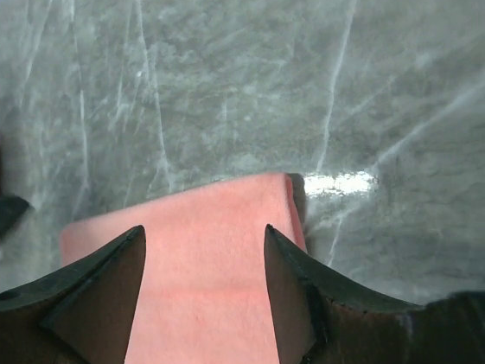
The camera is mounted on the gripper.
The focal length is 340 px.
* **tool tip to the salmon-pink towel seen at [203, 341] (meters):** 0.13
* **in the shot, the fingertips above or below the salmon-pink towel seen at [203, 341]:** above
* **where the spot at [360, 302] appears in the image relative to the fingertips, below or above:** below
